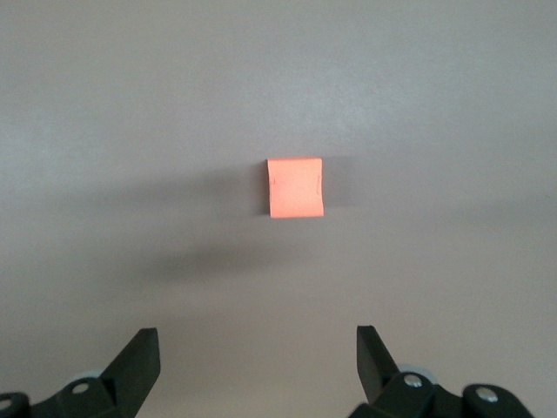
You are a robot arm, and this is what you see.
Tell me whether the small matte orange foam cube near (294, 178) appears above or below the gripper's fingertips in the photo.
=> above
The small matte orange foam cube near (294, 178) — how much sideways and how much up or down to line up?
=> 2.9 cm to the right, 7.0 cm up
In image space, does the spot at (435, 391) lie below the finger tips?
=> yes
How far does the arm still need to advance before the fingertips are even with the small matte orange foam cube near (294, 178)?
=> around 22.7 cm
